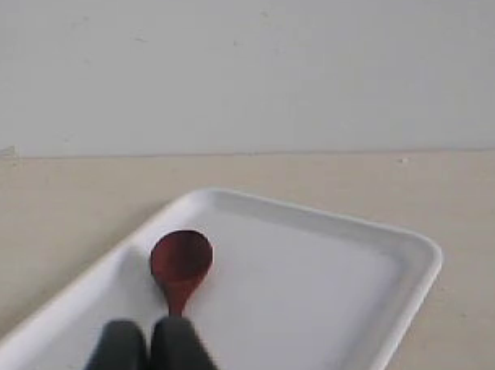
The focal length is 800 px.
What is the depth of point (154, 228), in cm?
57.8
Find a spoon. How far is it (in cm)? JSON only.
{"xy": [182, 253], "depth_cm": 52.7}
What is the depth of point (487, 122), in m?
0.662
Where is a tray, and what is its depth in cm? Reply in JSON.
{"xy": [305, 305], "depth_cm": 49.5}
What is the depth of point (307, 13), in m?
0.640
